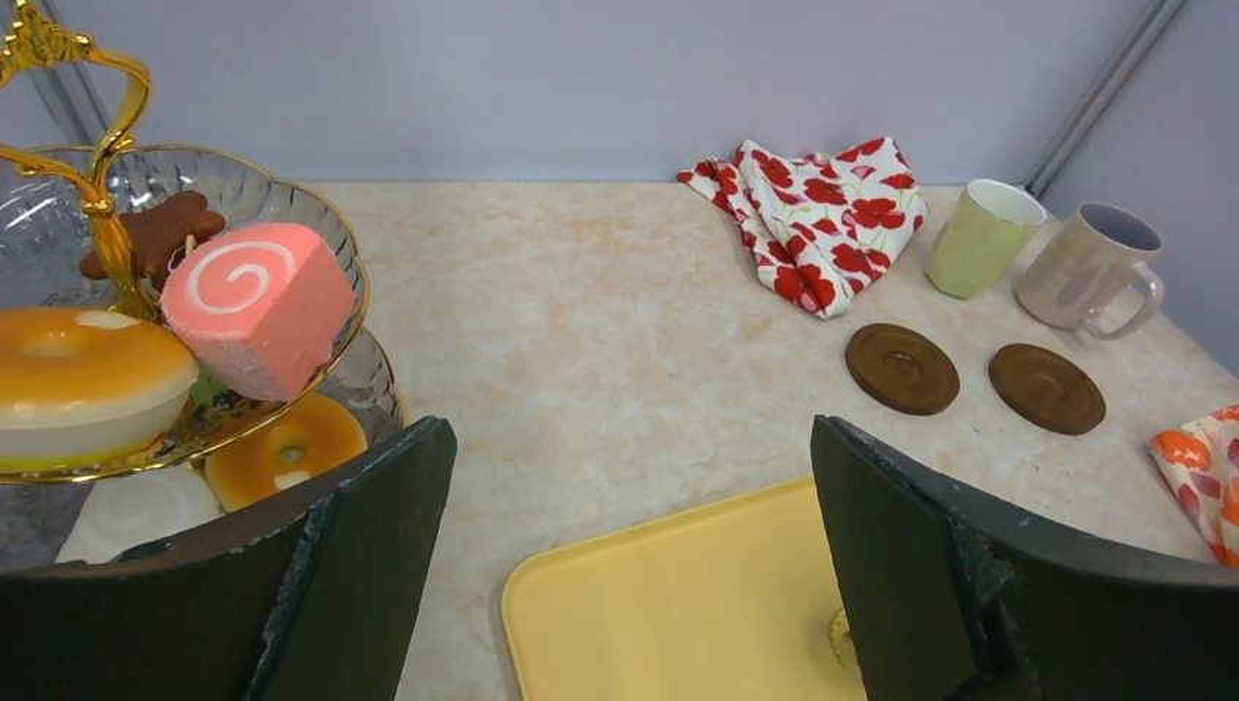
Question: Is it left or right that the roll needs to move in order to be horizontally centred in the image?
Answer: Right

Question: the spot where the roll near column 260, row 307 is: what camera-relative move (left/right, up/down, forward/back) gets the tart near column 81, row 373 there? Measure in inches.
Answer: Right: 1.5 inches, up: 0.8 inches, forward: 1.1 inches

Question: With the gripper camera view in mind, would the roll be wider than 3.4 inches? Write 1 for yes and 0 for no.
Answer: 0

